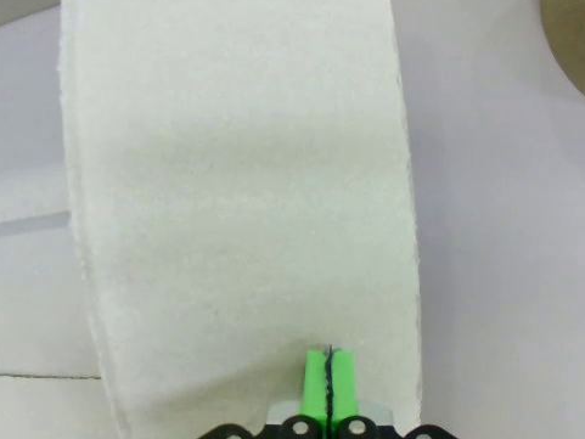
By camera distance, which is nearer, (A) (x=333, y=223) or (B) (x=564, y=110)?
(A) (x=333, y=223)

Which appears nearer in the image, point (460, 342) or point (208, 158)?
point (208, 158)

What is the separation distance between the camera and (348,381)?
0.115m

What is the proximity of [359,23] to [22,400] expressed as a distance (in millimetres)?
281

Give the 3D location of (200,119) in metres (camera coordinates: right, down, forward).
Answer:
(-0.027, -0.029, 0.123)

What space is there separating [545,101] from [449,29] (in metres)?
0.071

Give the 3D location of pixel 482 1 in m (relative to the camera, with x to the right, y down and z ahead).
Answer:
(0.109, -0.130, 0.217)

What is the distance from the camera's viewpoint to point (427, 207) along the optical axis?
0.737 feet

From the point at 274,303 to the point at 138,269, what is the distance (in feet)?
0.140

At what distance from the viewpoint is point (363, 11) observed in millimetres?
125

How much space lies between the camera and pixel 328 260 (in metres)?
0.128

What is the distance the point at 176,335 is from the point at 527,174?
0.206m

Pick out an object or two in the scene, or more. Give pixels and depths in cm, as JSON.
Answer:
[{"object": "brown tape roll", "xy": [573, 27], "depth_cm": 19.2}]

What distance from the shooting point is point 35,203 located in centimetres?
21.8

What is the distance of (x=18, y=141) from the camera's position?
215 millimetres

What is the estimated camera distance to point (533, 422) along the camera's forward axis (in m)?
0.236

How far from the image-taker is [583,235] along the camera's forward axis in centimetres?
22.8
